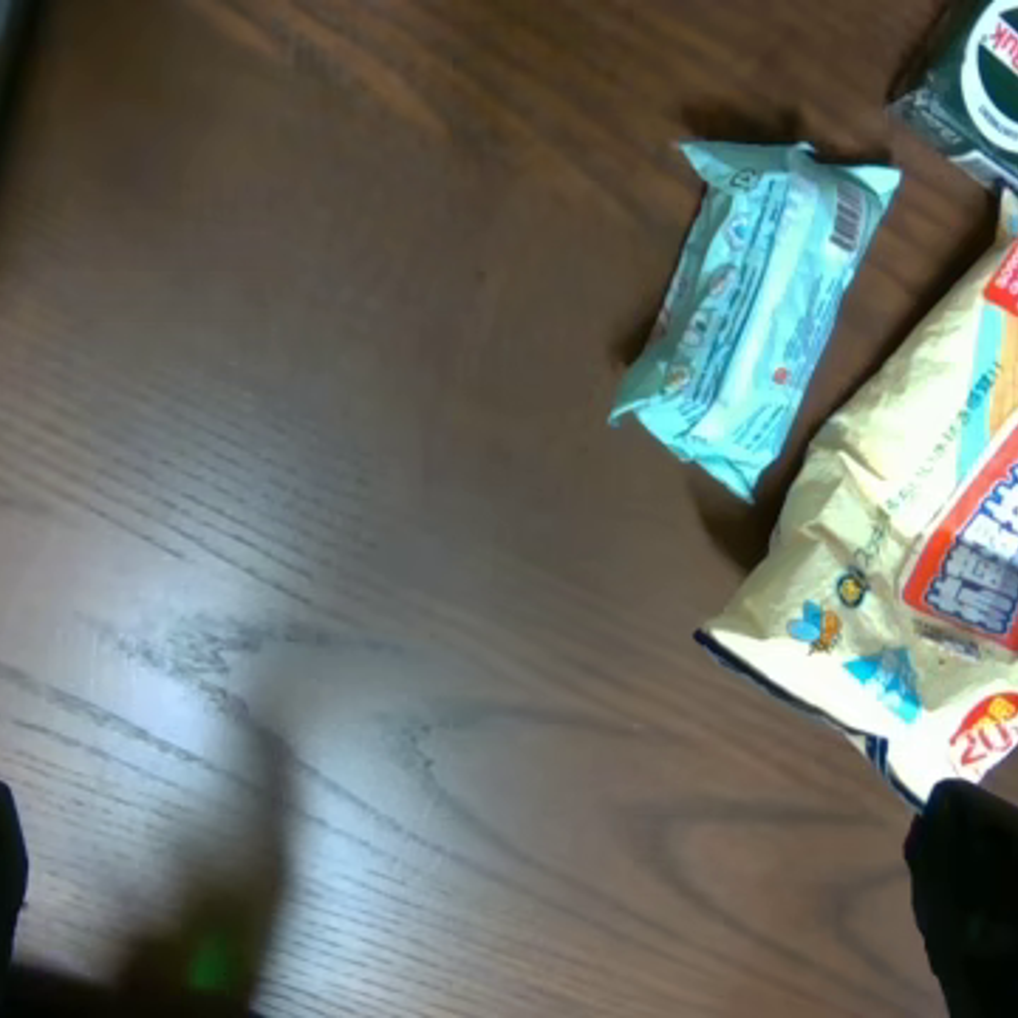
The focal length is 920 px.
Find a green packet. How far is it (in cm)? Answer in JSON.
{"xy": [1013, 74], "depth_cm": 30.9}
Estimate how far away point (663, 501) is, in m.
0.358
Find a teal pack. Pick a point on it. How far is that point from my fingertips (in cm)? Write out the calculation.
Where the fingertips would meet: pixel (450, 836), depth ≈ 9.5 cm
Teal pack: pixel (787, 221), depth ≈ 29.9 cm
Ahead = object depth - fingertip depth = 29.9 - 9.5 = 20.4 cm
Right of the fingertips ≈ 10.8 cm
Down from the fingertips ≈ -12.8 cm
Straight-line distance = √(ahead² + right² + down²) = √(20.4² + 10.8² + (-12.8)²) = 26.4 cm
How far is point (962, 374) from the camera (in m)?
0.319
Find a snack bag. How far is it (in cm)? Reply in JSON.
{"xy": [914, 612], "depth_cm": 32.1}
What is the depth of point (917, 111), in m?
0.318
